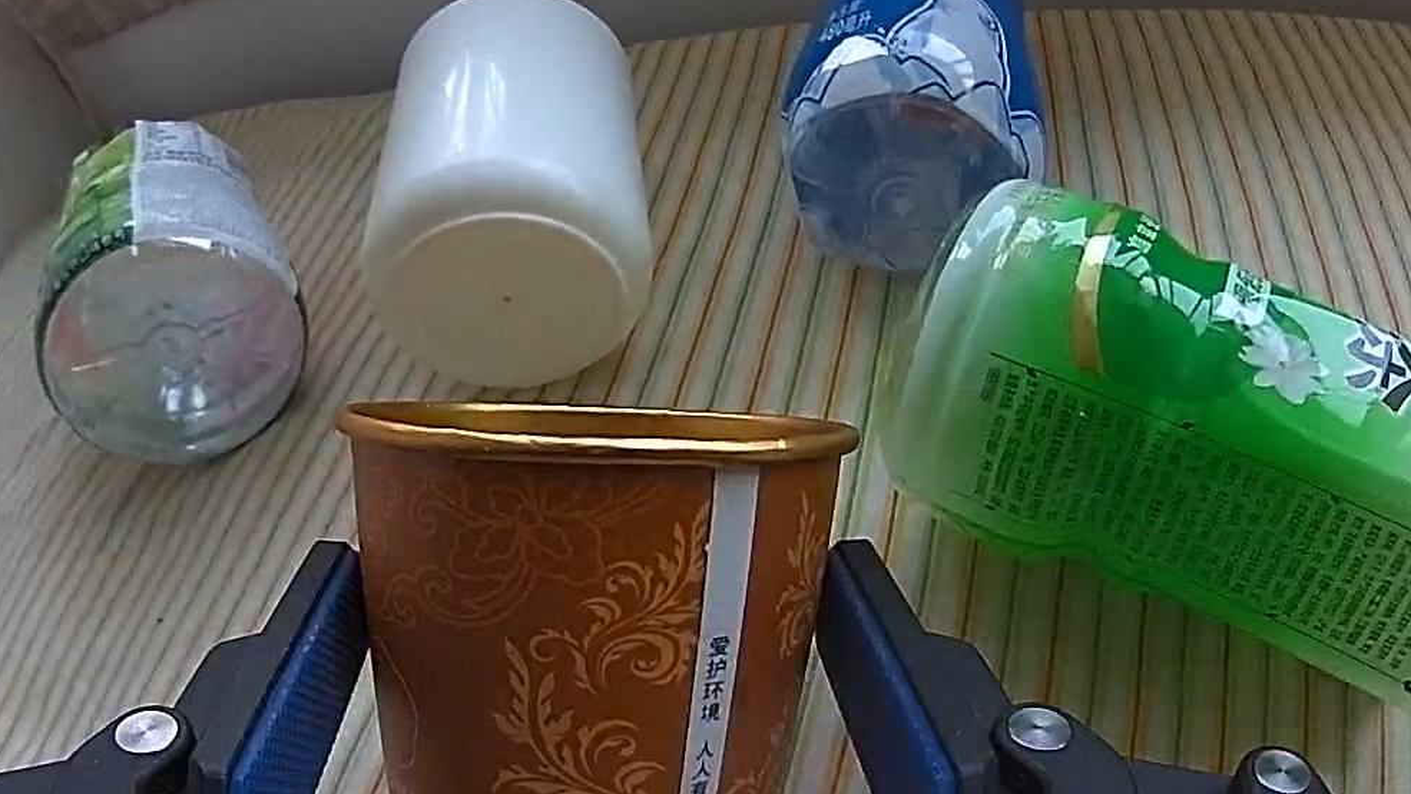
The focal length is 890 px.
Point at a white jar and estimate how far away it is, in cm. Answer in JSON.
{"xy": [510, 212], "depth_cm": 18.0}
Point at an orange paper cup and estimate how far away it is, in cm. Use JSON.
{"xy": [590, 594], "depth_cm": 8.3}
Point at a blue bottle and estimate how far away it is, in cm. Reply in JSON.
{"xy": [916, 83], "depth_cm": 16.5}
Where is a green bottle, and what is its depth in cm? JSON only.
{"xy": [1123, 400], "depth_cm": 11.0}
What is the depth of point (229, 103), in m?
0.48
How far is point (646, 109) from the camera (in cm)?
29.5
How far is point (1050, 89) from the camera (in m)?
0.24
